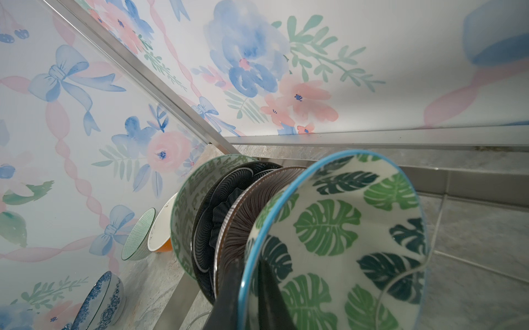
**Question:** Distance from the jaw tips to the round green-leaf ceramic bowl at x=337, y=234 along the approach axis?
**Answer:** roughly 28 millimetres

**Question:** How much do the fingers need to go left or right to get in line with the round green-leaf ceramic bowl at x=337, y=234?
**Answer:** 59 millimetres to the right

